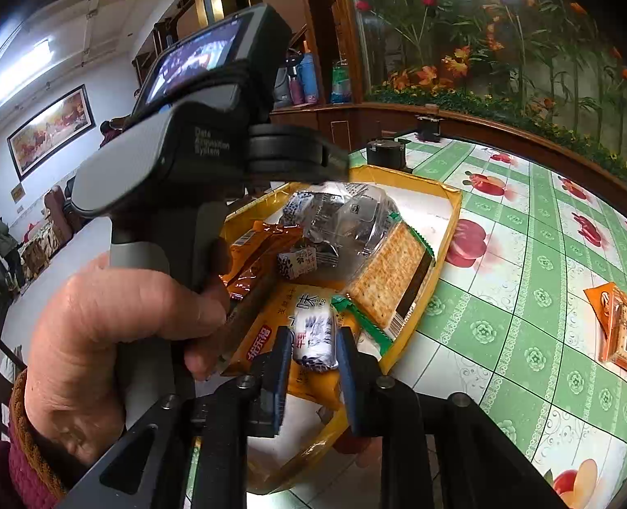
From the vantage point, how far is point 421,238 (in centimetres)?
19.5

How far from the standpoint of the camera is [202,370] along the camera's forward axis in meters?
0.087

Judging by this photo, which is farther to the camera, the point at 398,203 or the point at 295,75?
the point at 295,75

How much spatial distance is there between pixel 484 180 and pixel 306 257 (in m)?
0.341

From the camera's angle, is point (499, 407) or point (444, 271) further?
point (444, 271)

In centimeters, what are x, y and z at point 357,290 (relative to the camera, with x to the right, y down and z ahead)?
(2.6, 2.1, 14.6)

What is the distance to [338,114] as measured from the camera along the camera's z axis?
50.88 inches

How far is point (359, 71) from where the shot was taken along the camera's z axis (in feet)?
3.671

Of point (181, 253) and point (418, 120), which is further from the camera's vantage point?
point (418, 120)

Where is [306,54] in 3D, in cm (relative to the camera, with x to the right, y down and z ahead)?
(-4.2, -129.6, 123.5)

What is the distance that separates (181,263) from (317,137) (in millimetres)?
72

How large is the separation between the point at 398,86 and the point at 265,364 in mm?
1451

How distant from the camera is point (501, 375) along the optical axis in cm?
12.1

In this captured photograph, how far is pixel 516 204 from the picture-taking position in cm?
27.2

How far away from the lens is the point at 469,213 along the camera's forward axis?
0.267 metres

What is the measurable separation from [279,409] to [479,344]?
15.2 centimetres

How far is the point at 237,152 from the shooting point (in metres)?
0.072

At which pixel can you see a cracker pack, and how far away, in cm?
[393,272], 16.4 cm

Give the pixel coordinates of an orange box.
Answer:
(626, 333)
